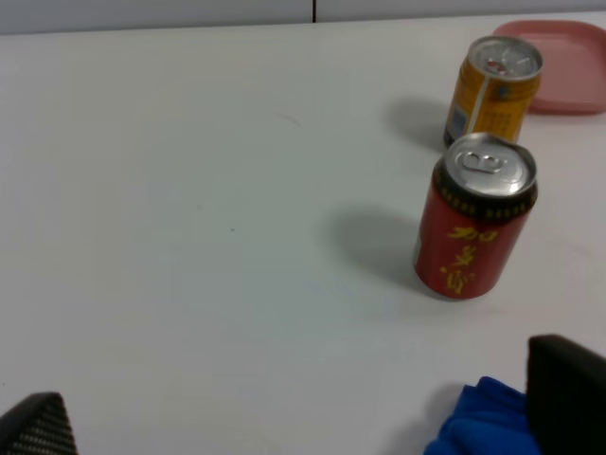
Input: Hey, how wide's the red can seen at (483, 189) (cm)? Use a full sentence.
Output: For the red can seen at (483, 189), the width is 6.3 cm.
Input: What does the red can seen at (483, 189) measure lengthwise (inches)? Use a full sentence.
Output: End to end, the red can seen at (483, 189) spans about 5.0 in.
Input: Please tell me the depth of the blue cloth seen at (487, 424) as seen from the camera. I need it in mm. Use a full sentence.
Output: The camera sees the blue cloth seen at (487, 424) at a depth of 353 mm.
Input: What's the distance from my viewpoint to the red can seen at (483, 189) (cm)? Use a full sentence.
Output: From the lens, the red can seen at (483, 189) is about 36.0 cm away.
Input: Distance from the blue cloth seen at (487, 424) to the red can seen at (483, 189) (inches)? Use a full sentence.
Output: Going straight from the red can seen at (483, 189) to the blue cloth seen at (487, 424) covers 5.6 in.
